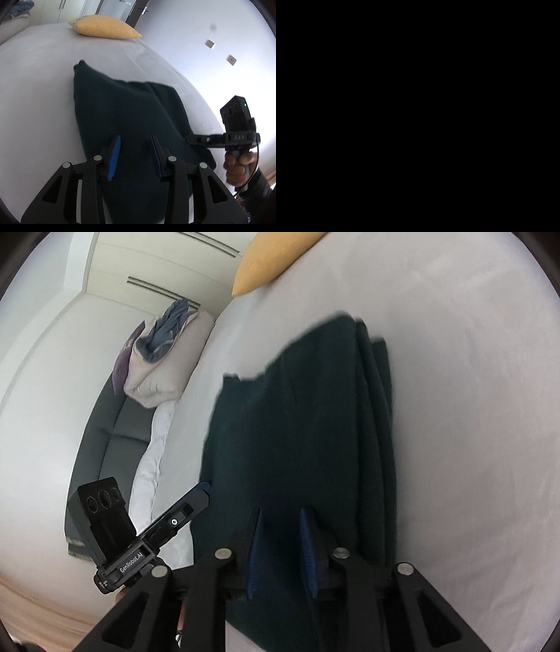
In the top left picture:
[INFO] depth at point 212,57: 1056 millimeters
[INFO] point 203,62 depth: 1194 millimeters
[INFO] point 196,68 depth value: 1310 millimeters
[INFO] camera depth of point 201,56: 1183 millimeters
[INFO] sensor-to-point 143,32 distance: 1968 millimeters
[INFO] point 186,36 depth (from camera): 1257 millimeters
